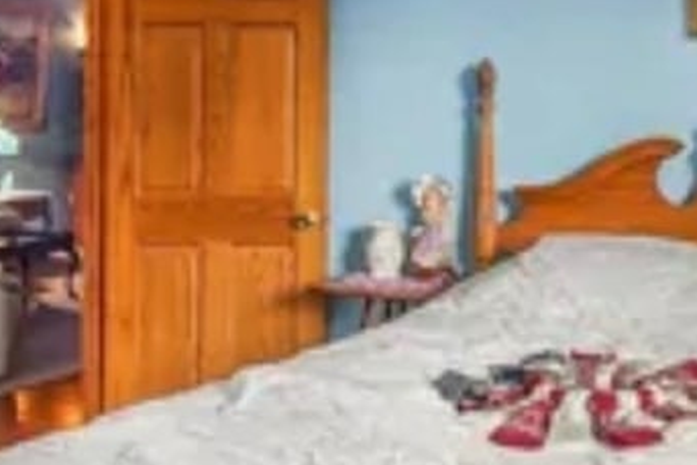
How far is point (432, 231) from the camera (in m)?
3.834
